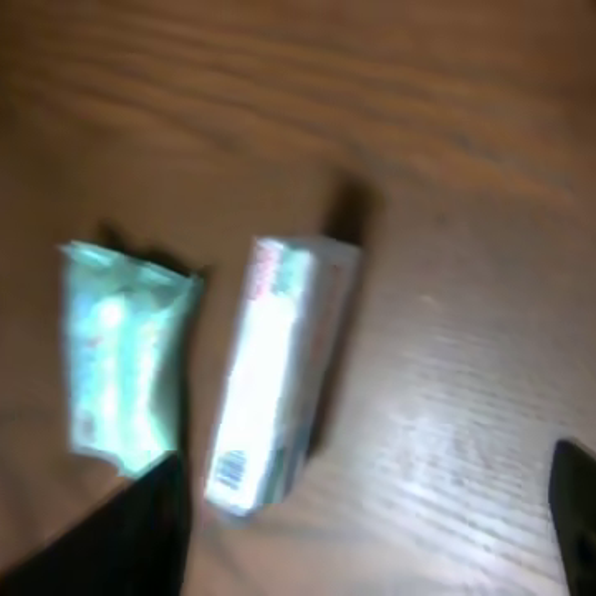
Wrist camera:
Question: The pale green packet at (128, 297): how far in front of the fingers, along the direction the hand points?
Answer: 17.3 cm.

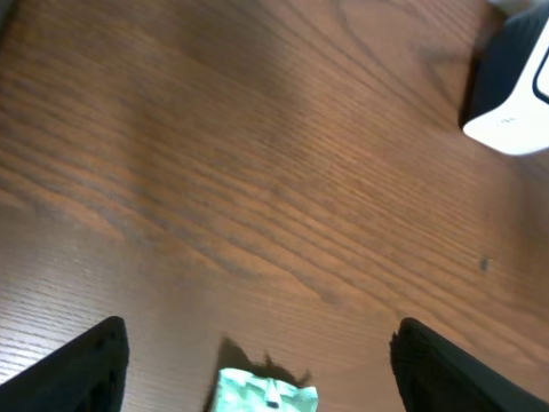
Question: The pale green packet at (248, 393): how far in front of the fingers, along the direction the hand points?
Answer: 10.7 cm.

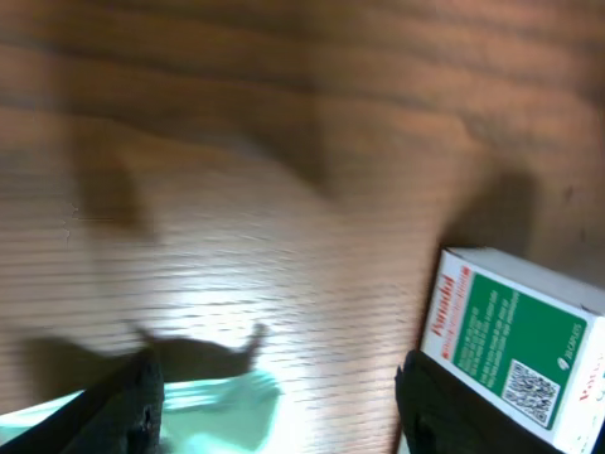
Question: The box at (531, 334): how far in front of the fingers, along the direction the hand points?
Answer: 2.2 cm.

